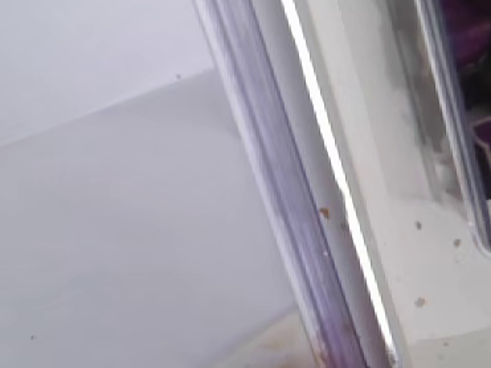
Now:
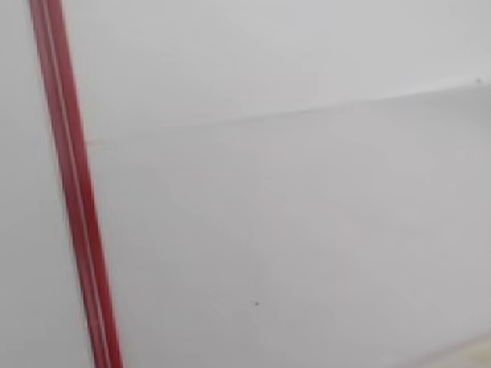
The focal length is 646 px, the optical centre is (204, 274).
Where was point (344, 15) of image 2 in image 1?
[25, 40]
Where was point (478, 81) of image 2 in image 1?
[178, 76]
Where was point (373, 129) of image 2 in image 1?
[91, 144]
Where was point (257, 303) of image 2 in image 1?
[33, 336]
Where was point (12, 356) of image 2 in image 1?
out of view
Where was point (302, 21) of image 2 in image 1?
out of view
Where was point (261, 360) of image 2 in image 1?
out of view
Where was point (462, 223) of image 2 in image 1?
[208, 217]
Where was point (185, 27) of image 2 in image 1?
out of view
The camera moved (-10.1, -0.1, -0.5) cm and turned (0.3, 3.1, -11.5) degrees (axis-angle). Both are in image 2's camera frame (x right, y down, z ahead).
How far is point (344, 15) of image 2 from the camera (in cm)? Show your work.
In image 1: (25, 40)
Lens distortion: small
Corrected for the turn = (25, 40) rotated by (-0.3, -3.1, 11.5) degrees = (38, 6)
Shift in x = 38 − 344 = -306 px
Pixels from centre = 38 − 204 = -166 px
Depth = (focal length × move right − pixels from centre × move ahead) ÷ shift = (646 × (-10.1) − (-166) × (-0.5)) ÷ (-306) = (-6524.6 − 83) ÷ (-306) = -6607.6 ÷ (-306) = 21.6 cm
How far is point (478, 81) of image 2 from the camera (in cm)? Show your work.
In image 1: (178, 76)
Lens distortion: small
Corrected for the turn = (178, 76) rotated by (-0.3, -3.1, 11.5) degrees = (183, 75)
Shift in x = 183 − 478 = -295 px
Pixels from centre = 183 − 204 = -21 px
Depth = (focal length × move right − pixels from centre × move ahead) ÷ shift = (646 × (-10.1) − (-21) × (-0.5)) ÷ (-295) = (-6524.6 − 10.5) ÷ (-295) = -6535.1 ÷ (-295) = 22.2 cm
